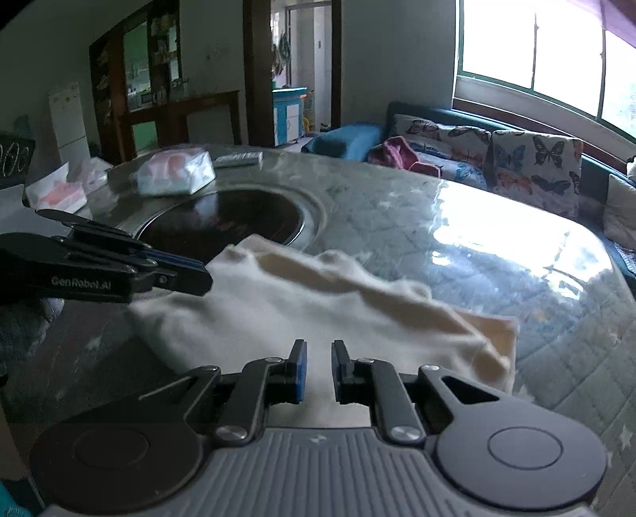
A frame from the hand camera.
need distance point (479, 220) to point (83, 207)
a. 44.5 cm b. 72.6 cm
b. 72.6 cm
For point (83, 207) and point (555, 290), whose distance to the camera is larger?
a. point (83, 207) b. point (555, 290)
a. point (83, 207)
Along the viewing direction, how far away is point (180, 141)?
a. 246.1 cm b. 121.2 cm c. 29.4 cm d. 59.7 cm
a. 246.1 cm
How far would I have to move to get from point (180, 141) to point (555, 290) in a straight line?
a. 302.5 cm b. 606.8 cm c. 1217.3 cm
a. 302.5 cm
